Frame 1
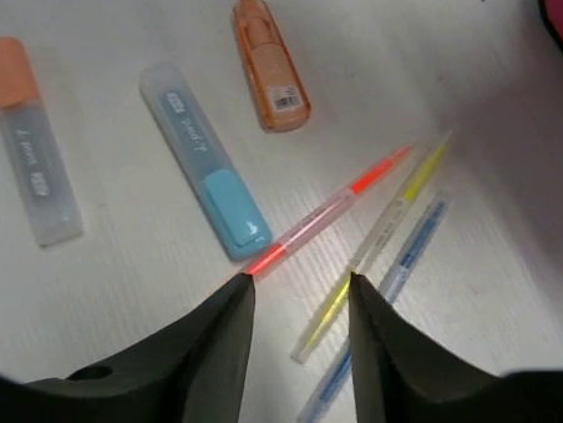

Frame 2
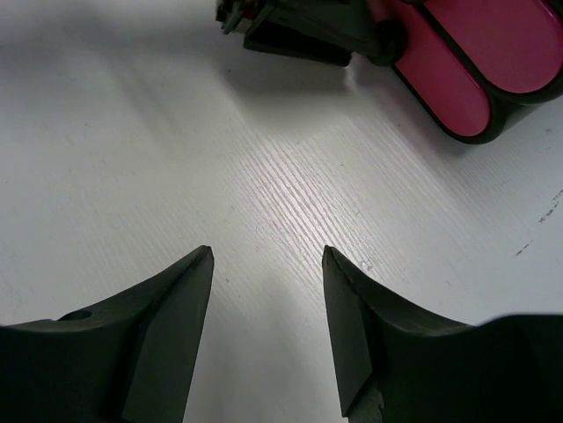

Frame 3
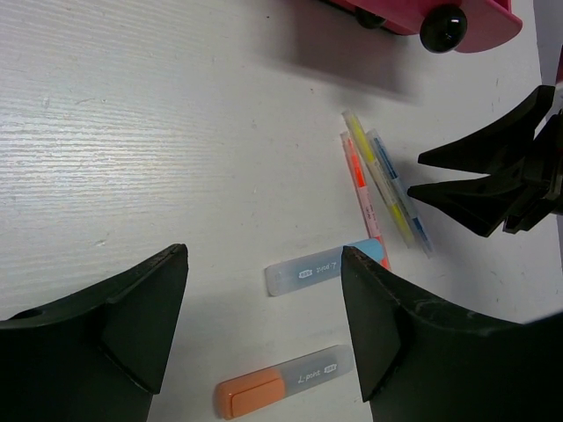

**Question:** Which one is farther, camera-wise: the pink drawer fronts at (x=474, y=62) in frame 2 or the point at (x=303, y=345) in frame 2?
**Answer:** point at (x=303, y=345) in frame 2

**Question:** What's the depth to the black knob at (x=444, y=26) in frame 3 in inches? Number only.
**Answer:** 9.3

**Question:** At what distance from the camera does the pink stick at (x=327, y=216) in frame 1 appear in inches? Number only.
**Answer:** 10.2

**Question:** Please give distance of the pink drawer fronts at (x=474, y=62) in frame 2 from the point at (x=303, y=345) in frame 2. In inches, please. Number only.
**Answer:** 8.3

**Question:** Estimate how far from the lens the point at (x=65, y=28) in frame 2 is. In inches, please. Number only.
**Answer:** 11.1

